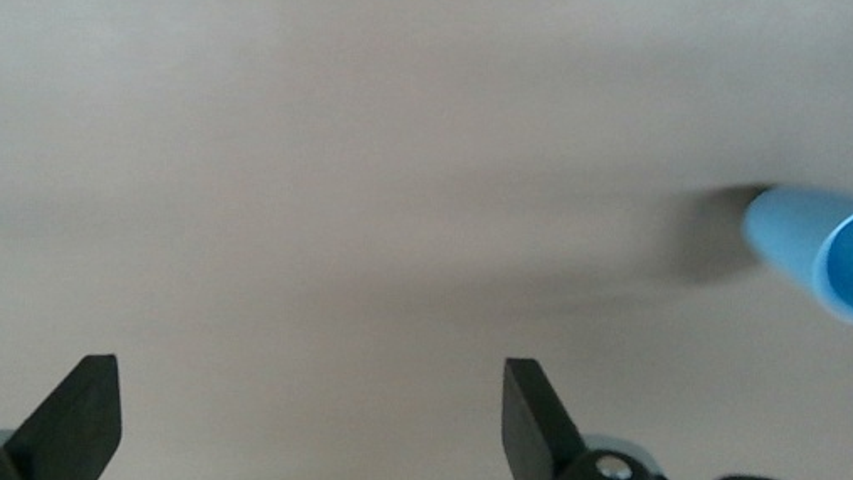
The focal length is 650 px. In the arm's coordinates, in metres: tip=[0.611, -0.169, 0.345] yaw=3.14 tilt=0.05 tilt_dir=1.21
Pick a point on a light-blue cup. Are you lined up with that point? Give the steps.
Light-blue cup: at (823, 236)
Where the gripper would land: (346, 171)
Offset right in the picture ~ 0.308 m
Offset up in the picture ~ -0.033 m
Picture right, in the arm's axes = (cos(yaw), sin(yaw)) = (cos(3.14), sin(3.14)) = (-1.000, 0.002)
Picture up, in the arm's axes = (-sin(yaw), cos(yaw)) = (-0.002, -1.000)
Move = offset right * picture right + offset up * picture up = 0.308 * (-1.000, 0.002) + (-0.033) * (-0.002, -1.000) = (-0.308, 0.034) m
Goal = tip + move = (0.611, -0.169) + (-0.308, 0.034) = (0.303, -0.135) m
Length of the move = sqrt((-0.308)**2 + 0.034**2) = 0.310 m
Lined up (within 0.02 m)? 0.310 >= 0.02, so no
